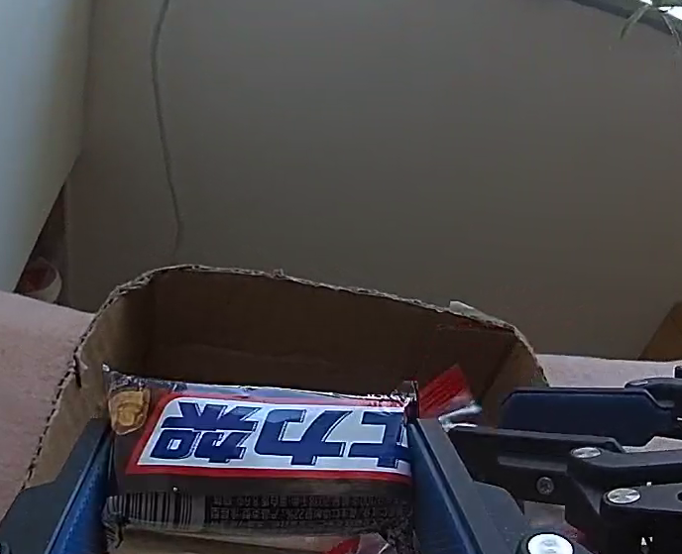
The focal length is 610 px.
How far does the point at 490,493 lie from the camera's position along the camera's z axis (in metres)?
0.094

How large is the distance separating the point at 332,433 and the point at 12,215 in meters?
0.406

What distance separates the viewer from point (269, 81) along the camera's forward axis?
2.078 ft

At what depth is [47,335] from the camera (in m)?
0.269

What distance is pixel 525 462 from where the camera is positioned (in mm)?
147

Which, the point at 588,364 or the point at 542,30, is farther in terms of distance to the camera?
the point at 542,30

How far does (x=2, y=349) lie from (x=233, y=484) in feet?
0.677

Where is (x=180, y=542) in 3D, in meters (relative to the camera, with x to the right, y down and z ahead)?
(-0.056, 0.097, 0.201)

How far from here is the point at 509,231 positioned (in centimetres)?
79.9

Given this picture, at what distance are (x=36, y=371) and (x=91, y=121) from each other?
1.517 feet

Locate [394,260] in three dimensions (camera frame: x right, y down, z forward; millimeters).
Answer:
(69, -22, 796)

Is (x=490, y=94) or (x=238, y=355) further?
(x=490, y=94)

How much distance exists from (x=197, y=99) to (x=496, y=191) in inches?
15.13

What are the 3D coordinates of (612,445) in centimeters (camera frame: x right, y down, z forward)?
(6.7, 4.1, 13.6)

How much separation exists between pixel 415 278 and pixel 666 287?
46.5 centimetres

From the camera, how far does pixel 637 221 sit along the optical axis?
0.827 meters

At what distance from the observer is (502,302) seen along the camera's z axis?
87.5 centimetres

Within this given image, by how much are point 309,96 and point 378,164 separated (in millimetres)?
117

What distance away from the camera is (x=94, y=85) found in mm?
608

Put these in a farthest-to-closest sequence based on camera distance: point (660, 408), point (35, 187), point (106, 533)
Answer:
point (35, 187), point (660, 408), point (106, 533)

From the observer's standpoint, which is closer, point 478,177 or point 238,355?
point 238,355

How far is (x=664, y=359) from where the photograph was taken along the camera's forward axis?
97.1cm

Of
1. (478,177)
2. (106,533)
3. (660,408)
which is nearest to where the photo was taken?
(106,533)
